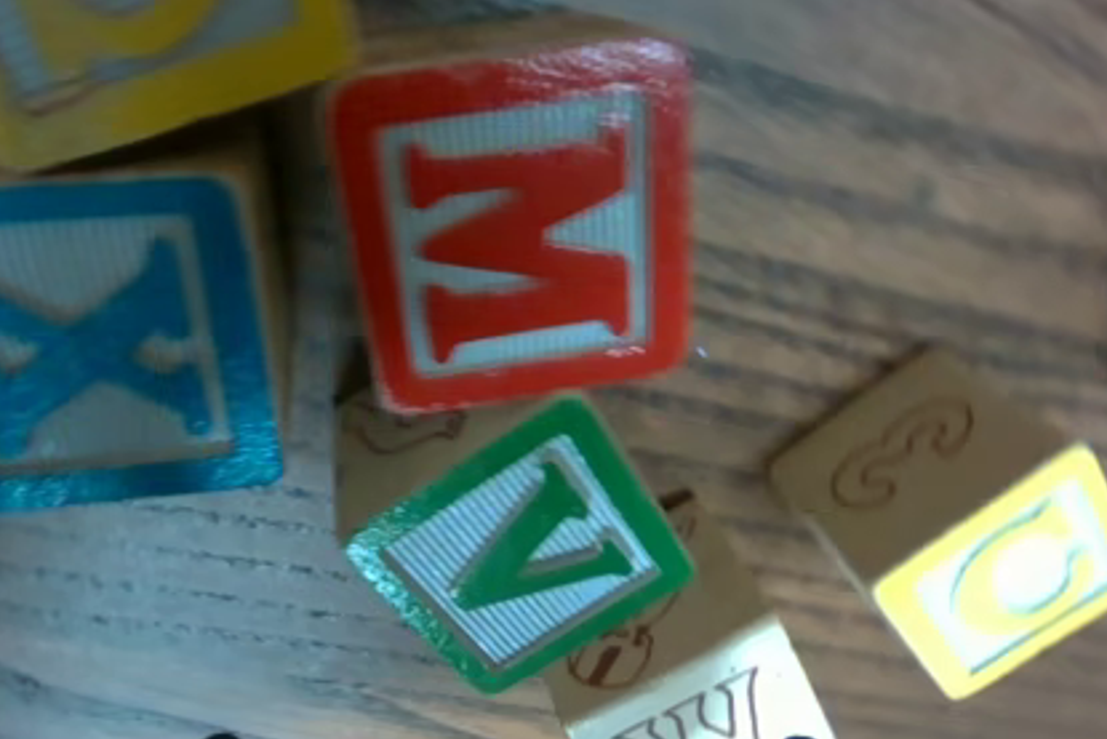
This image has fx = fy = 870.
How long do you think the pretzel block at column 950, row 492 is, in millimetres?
Roughly 41 millimetres at its longest.
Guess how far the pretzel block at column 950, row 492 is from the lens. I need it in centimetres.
10.6 centimetres, roughly.
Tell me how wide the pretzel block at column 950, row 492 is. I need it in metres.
I'd estimate 0.029 metres.
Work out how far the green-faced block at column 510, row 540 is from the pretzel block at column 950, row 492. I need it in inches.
It comes to 2.2 inches.
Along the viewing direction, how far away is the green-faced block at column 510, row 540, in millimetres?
Estimated at 92 millimetres.
